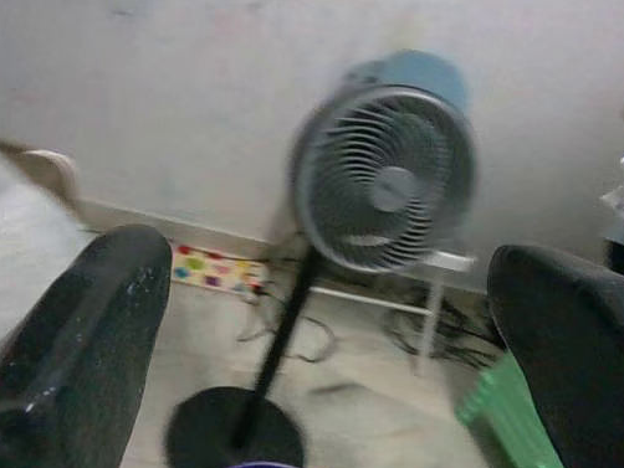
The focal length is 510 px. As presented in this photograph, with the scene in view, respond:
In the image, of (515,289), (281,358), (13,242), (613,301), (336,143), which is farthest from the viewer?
(281,358)

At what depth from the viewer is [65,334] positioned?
2.38 inches

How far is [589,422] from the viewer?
0.236 ft

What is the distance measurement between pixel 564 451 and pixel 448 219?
668mm

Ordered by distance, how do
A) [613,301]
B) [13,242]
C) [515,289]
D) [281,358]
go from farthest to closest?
1. [281,358]
2. [13,242]
3. [515,289]
4. [613,301]

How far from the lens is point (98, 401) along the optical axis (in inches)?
2.57

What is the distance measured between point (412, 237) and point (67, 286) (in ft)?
2.211

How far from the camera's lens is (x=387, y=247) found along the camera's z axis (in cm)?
71.7

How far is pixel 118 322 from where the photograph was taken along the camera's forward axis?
0.231ft

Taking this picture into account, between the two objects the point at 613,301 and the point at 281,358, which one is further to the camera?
the point at 281,358

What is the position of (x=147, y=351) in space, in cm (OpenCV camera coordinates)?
(-2.9, 2.1, 8.9)

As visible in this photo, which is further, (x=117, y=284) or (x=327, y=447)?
(x=327, y=447)

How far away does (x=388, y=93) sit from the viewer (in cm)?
64.2

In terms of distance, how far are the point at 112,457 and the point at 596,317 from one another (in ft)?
0.238

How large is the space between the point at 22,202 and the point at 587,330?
0.885 feet

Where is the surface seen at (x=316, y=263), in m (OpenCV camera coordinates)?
(0.007, 0.049, 0.829)

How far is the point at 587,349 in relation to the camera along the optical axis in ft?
0.237

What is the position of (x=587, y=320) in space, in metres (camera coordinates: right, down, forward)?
(0.039, 0.012, 0.072)

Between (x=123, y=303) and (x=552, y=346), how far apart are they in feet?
0.219

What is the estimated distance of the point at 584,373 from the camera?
0.239 ft

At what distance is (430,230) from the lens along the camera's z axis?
28.49 inches

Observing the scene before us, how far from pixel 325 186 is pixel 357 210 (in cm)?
5.8

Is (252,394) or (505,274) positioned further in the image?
(252,394)
